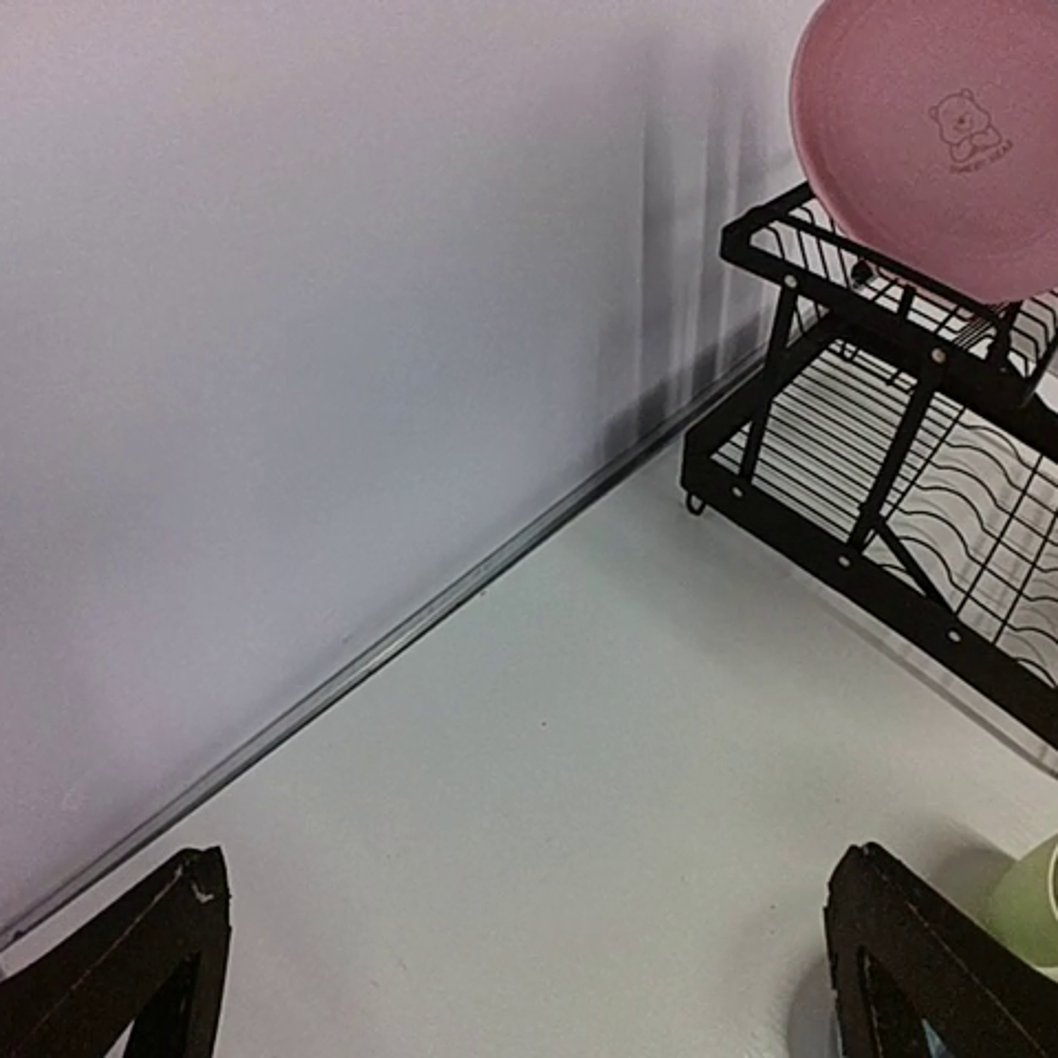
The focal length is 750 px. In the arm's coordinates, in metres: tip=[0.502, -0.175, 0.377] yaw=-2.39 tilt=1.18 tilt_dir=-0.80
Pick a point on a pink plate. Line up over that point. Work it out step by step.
Pink plate: pixel (935, 109)
Going straight down, the gripper lands at: (567, 1034)
Gap right in the image ≈ 0.221 m
Gap up in the image ≈ 0.358 m
Image right, in the arm's axes = (cos(yaw), sin(yaw)) = (cos(-2.39), sin(-2.39)) = (-0.731, -0.683)
Image up, in the arm's axes = (-sin(yaw), cos(yaw)) = (0.683, -0.731)
Move = gap right × image right + gap up × image up = 0.221 × (-0.731, -0.683) + 0.358 × (0.683, -0.731) = (0.083, -0.413) m
New position = tip + move = (0.502, -0.175) + (0.083, -0.413) = (0.585, -0.588) m
Distance to move = √(0.083² + (-0.413)²) = 0.421 m
Lined up before the move (within 0.02 m)? 0.421 ≥ 0.02, so no
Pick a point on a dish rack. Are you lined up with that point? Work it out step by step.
Dish rack: pixel (891, 450)
Going straight down, the gripper lands at: (567, 1034)
Gap right in the image ≈ 0.205 m
Gap up in the image ≈ 0.282 m
Image right, in the arm's axes = (cos(yaw), sin(yaw)) = (cos(-2.39), sin(-2.39)) = (-0.731, -0.683)
Image up, in the arm's axes = (-sin(yaw), cos(yaw)) = (0.683, -0.731)
Move = gap right × image right + gap up × image up = 0.205 × (-0.731, -0.683) + 0.282 × (0.683, -0.731) = (0.043, -0.346) m
New position = tip + move = (0.502, -0.175) + (0.043, -0.346) = (0.545, -0.521) m
Distance to move = √(0.043² + (-0.346)²) = 0.349 m
Lined up (within 0.02 m)? 0.349 ≥ 0.02, so no
